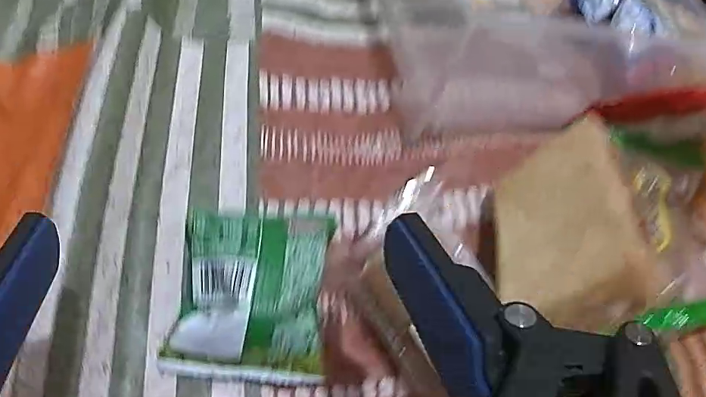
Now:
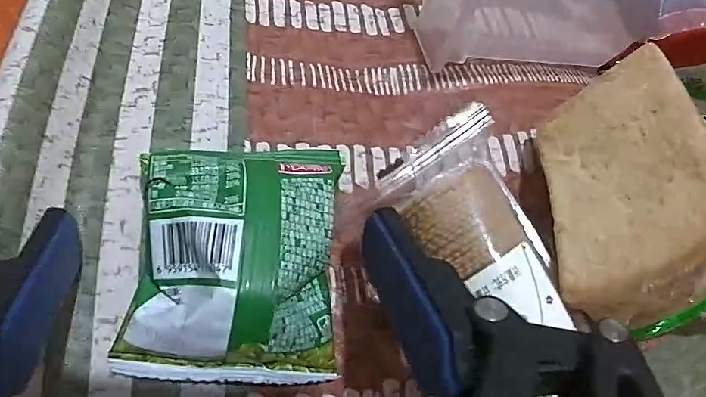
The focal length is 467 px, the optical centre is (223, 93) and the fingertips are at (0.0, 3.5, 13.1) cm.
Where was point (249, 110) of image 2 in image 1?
[262, 176]
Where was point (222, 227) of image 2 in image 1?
[242, 267]
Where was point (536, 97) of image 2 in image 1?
[499, 156]
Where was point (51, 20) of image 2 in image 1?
[106, 107]
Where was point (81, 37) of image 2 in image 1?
[130, 119]
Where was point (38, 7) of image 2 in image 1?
[94, 95]
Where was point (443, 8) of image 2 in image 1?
[423, 83]
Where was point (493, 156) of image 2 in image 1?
[457, 209]
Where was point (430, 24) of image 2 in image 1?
[411, 97]
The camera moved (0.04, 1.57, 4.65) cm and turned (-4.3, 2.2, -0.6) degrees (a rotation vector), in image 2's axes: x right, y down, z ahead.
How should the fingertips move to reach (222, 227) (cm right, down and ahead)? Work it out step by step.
In image 1: (242, 267)
Lens distortion: small
Corrected for the turn = (242, 267) rotated by (4.3, -2.2, 0.6) degrees = (222, 228)
Disparity in y = 228 − 227 = 1 px, too small to triangulate
Depth ≈ 10.4 cm
Right of the camera = (x − centre x) × depth / focal length = (222 − 223) × 10.4 / 467 = 0.0 cm
Down from the camera = (y − centre y) × depth / focal length = (227 − 93) × 10.4 / 467 = 3.0 cm
Offset = (right, down, depth) − fingertips = (0.0, 3.0, 10.4) − (0.0, 3.5, 13.1) = (0.0, -0.5, -2.7) cm
Between the fingers? maybe
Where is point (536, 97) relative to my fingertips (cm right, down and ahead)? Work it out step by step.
In image 1: (499, 156)
Lens distortion: too large to triangulate
Depth ≈ 15.7 cm
Right of the camera ≈ 12.6 cm
Down from the camera ≈ 0.1 cm
Offset = (right, down, depth) − fingertips = (12.6, 0.1, 15.7) − (0.0, 3.5, 13.1) = (12.6, -3.4, 2.6) cm
Between the fingers? no
